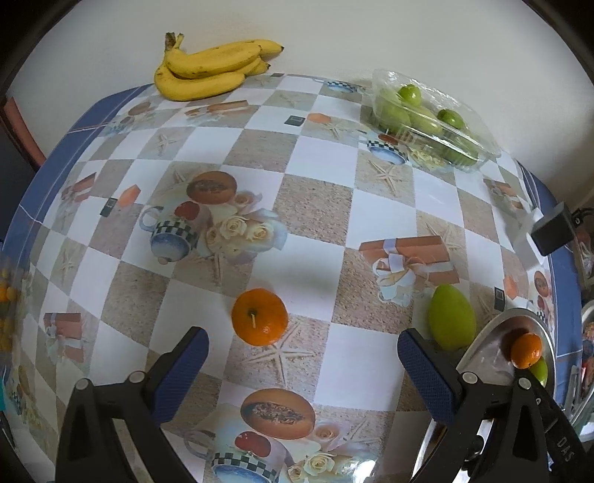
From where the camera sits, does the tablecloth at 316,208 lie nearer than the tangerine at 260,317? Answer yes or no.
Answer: No.
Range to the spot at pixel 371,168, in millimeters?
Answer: Approx. 214 mm.
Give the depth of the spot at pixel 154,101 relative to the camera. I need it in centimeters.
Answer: Approx. 26.7 cm.
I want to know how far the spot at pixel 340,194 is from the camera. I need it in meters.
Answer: Approx. 0.199 m.
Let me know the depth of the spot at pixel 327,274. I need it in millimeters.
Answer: Approx. 173 mm.
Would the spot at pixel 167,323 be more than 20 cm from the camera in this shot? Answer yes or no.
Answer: No.
